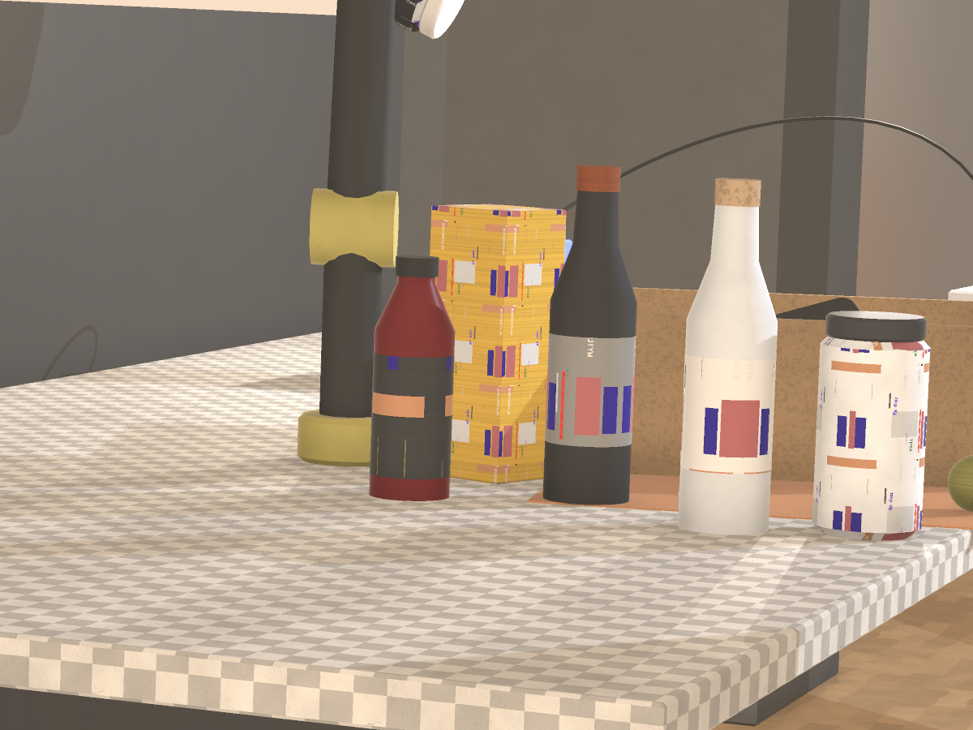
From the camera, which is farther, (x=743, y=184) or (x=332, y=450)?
(x=332, y=450)

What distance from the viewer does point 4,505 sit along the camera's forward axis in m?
2.25

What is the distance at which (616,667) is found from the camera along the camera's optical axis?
1.75 metres

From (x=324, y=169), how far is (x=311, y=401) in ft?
2.25

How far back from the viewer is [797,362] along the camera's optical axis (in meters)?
2.50

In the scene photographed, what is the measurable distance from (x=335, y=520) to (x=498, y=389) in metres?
0.24

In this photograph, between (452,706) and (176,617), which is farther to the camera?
(176,617)

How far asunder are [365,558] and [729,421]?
0.29 metres

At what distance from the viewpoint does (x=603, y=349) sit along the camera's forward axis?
2.33m

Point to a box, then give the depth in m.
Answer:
(499, 332), 2.434 m

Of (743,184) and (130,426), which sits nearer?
(743,184)

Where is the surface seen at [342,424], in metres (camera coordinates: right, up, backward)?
(-0.105, -0.044, -2.504)

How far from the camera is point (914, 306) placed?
2.75 metres

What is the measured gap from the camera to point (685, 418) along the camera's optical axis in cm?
224.8

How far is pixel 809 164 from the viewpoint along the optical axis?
4.89m

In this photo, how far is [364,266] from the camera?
98.78 inches

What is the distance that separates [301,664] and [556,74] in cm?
318.2

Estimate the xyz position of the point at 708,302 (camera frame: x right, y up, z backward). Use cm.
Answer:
(14.5, 4.1, -223.2)
